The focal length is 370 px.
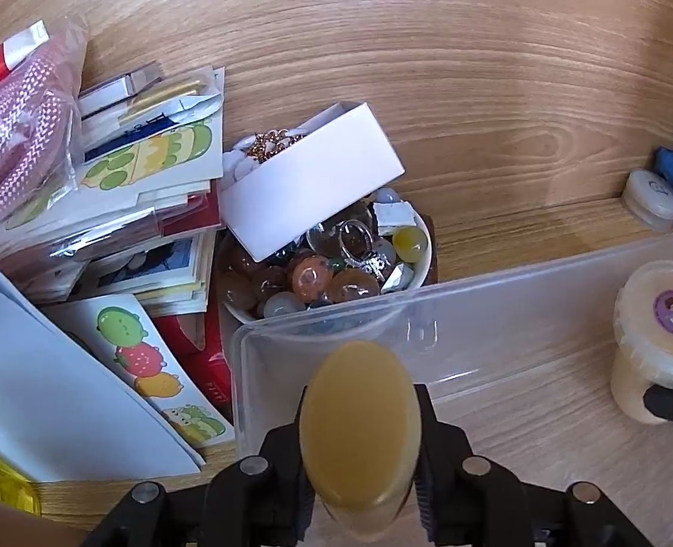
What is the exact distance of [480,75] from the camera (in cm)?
18.9

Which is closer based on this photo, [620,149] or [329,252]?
[329,252]

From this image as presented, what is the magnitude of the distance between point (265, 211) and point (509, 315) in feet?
0.369

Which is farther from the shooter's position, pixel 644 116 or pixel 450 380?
pixel 644 116

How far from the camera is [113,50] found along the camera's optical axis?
133mm

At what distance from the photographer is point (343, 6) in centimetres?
15.0

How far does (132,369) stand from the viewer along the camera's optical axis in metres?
0.116

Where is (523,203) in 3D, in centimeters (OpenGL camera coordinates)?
(14.9, 6.0, -26.5)

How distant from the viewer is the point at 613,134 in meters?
0.230

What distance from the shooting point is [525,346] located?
0.176 m

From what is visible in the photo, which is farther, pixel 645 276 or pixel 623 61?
pixel 623 61

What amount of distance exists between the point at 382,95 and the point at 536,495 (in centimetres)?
19.8

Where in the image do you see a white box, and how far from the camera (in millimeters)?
(310, 179), 137 millimeters

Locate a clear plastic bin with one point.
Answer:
[516, 288]

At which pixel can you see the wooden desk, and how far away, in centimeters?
(487,98), 20.0 centimeters

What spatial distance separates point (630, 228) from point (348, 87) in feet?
0.882

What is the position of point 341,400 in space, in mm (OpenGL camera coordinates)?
(1, -25, -69)

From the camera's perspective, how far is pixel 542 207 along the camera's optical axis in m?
0.272

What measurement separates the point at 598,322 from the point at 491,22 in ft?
0.613

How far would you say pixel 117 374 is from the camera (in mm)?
115
